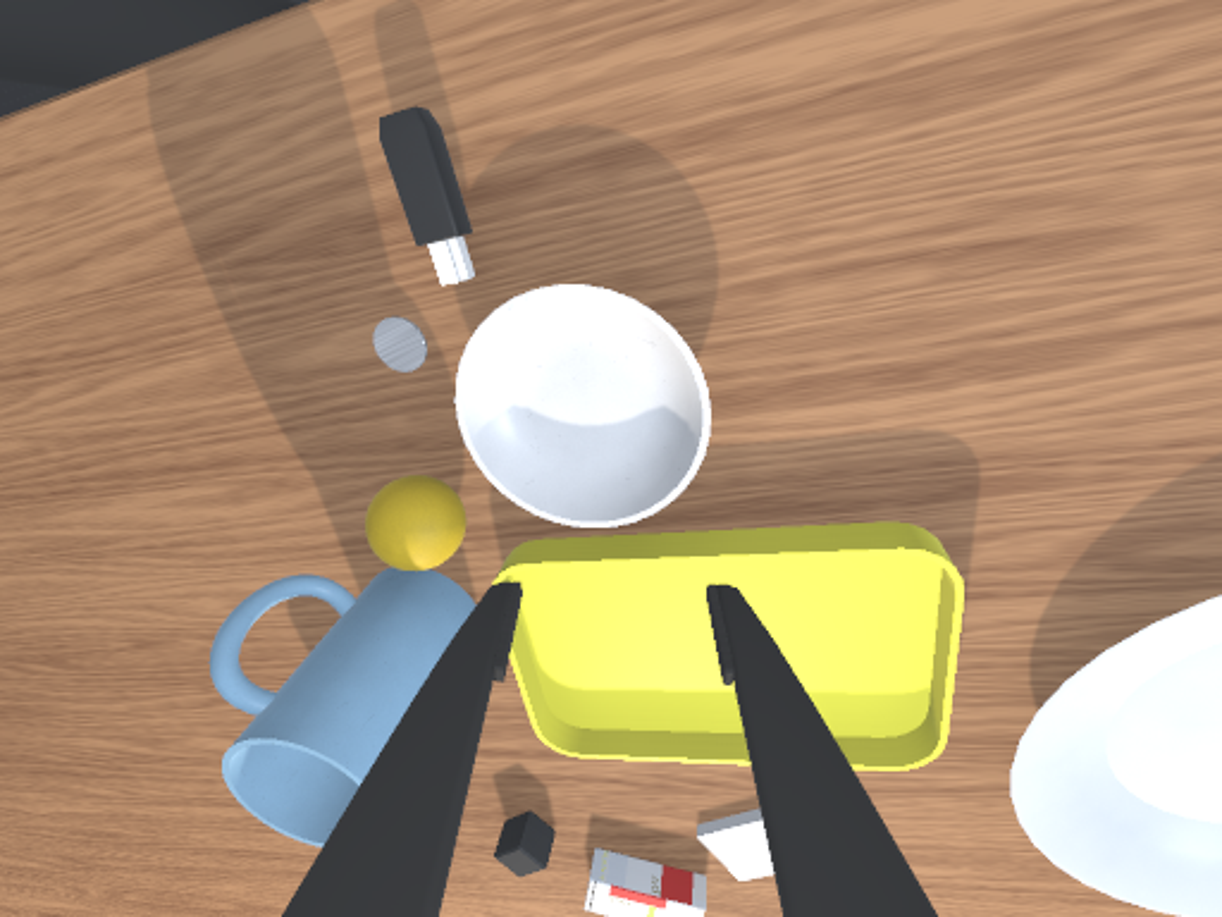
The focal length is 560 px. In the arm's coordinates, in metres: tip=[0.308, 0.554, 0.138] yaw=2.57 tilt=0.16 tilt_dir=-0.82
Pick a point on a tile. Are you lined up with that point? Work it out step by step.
Tile: at (738, 844)
Where the gripper would land: (651, 437)
Error right in the picture ≈ 0.063 m
Error up in the picture ≈ -0.265 m
Picture right, in the arm's axes = (cos(yaw), sin(yaw)) = (cos(2.57), sin(2.57)) = (-0.841, 0.541)
Picture up, in the arm's axes = (-sin(yaw), cos(yaw)) = (-0.541, -0.841)
Move = error right × picture right + error up × picture up = 0.063 × (-0.841, 0.541) + (-0.265) × (-0.541, -0.841) = (0.090, 0.257) m
New position = tip + move = (0.308, 0.554) + (0.090, 0.257) = (0.398, 0.811) m
Length of the move = √(0.090² + 0.257²) = 0.272 m
Lined up (within 0.02 m)? 0.272 ≥ 0.02, so no
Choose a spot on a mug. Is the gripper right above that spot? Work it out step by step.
Mug: at (332, 693)
Where the gripper would land: (651, 437)
Error right in the picture ≈ -0.116 m
Error up in the picture ≈ -0.086 m
Picture right, in the arm's axes = (cos(yaw), sin(yaw)) = (cos(2.57), sin(2.57)) = (-0.841, 0.541)
Picture up, in the arm's axes = (-sin(yaw), cos(yaw)) = (-0.541, -0.841)
Move = error right × picture right + error up × picture up = -0.116 × (-0.841, 0.541) + (-0.086) × (-0.541, -0.841) = (0.144, 0.010) m
New position = tip + move = (0.308, 0.554) + (0.144, 0.010) = (0.452, 0.564) m
Length of the move = √(0.144² + 0.010²) = 0.144 m
Lined up (within 0.02 m)? 0.144 ≥ 0.02, so no
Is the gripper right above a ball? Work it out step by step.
Ball: at (416, 524)
Where the gripper would land: (651, 437)
Error right in the picture ≈ -0.092 m
Error up in the picture ≈ -0.032 m
Picture right, in the arm's axes = (cos(yaw), sin(yaw)) = (cos(2.57), sin(2.57)) = (-0.841, 0.541)
Picture up, in the arm's axes = (-sin(yaw), cos(yaw)) = (-0.541, -0.841)
Move = error right × picture right + error up × picture up = -0.092 × (-0.841, 0.541) + (-0.032) × (-0.541, -0.841) = (0.095, -0.023) m
New position = tip + move = (0.308, 0.554) + (0.095, -0.023) = (0.403, 0.531) m
Length of the move = √(0.095² + (-0.023)²) = 0.098 m
Lined up (within 0.02 m)? 0.098 ≥ 0.02, so no
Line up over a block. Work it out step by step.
Block: at (526, 844)
Where the gripper would land: (651, 437)
Error right in the picture ≈ -0.067 m
Error up in the picture ≈ -0.282 m
Picture right, in the arm's axes = (cos(yaw), sin(yaw)) = (cos(2.57), sin(2.57)) = (-0.841, 0.541)
Picture up, in the arm's axes = (-sin(yaw), cos(yaw)) = (-0.541, -0.841)
Move = error right × picture right + error up × picture up = -0.067 × (-0.841, 0.541) + (-0.282) × (-0.541, -0.841) = (0.209, 0.201) m
New position = tip + move = (0.308, 0.554) + (0.209, 0.201) = (0.517, 0.755) m
Length of the move = √(0.209² + 0.201²) = 0.290 m
Lined up before the move (within 0.02 m)? 0.290 ≥ 0.02, so no
